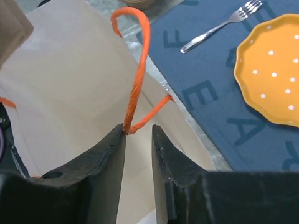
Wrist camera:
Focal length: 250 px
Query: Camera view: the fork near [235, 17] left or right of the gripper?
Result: Confirmed: right.
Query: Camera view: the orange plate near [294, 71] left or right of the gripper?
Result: Confirmed: right.
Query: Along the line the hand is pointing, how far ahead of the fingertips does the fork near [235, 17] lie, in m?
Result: Roughly 0.334 metres.
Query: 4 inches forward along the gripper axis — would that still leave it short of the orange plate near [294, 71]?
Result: yes
